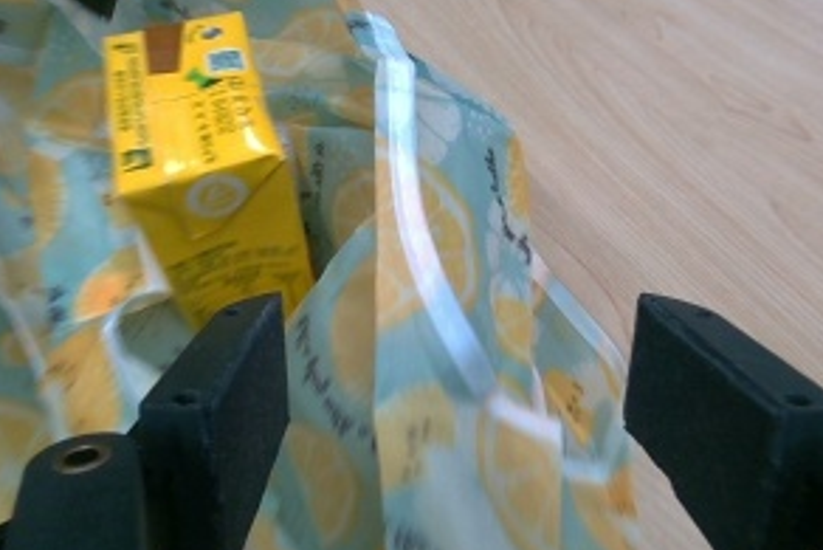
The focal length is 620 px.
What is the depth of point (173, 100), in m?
0.156
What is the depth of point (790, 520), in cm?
6.9
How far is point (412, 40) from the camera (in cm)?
34.3
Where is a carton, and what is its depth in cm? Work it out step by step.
Position in the image: (201, 170)
Edges: (117, 192), (285, 155)
Span in pixels = √((285 − 117)² + (192 − 155)²) = 172 px
Actual span ≈ 3.9 cm
Distance = focal length × actual span / span in pixels = 620 × 3.9 / 172 = 14.1 cm
